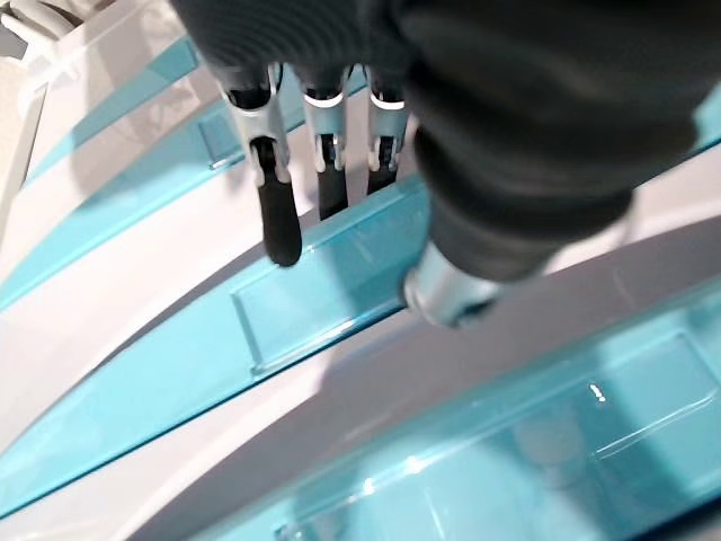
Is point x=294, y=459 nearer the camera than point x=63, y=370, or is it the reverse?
point x=294, y=459

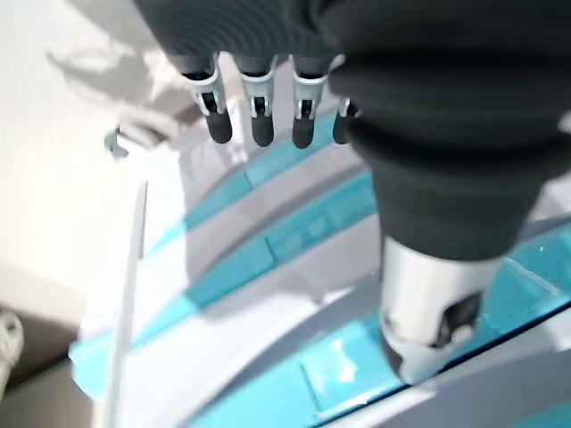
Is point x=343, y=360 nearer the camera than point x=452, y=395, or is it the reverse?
point x=452, y=395

